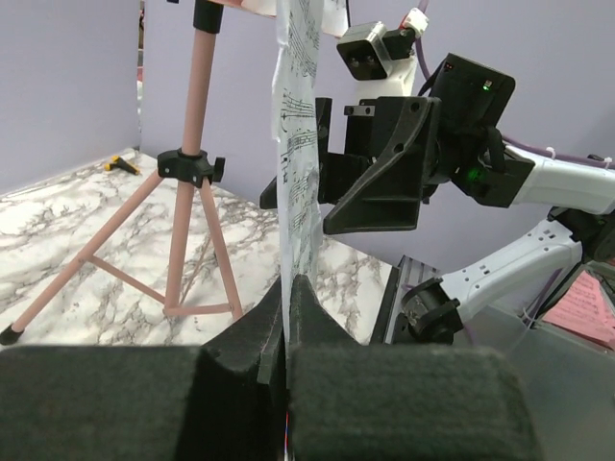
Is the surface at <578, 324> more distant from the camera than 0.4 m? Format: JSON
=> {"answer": true}
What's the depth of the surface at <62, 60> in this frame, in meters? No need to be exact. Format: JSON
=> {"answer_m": 0.71}
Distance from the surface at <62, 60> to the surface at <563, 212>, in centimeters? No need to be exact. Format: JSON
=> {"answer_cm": 90}
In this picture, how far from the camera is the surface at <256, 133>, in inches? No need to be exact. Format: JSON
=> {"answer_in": 34}
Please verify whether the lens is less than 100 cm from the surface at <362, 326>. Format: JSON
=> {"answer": true}
